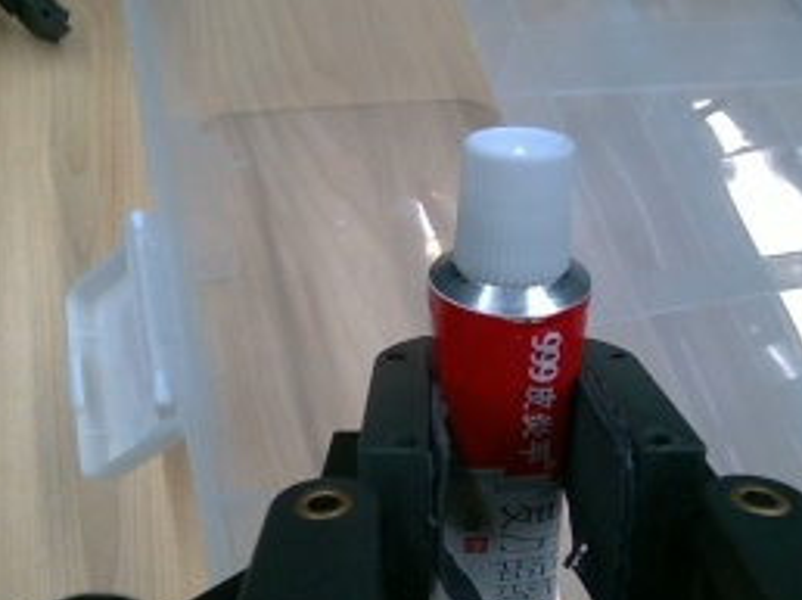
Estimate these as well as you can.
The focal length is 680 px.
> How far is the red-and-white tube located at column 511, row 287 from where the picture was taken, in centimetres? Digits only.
8.6
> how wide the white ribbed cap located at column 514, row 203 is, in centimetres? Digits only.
1.4
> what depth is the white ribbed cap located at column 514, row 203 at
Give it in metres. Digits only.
0.082
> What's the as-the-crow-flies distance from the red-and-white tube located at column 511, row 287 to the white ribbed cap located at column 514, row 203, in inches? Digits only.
0.4
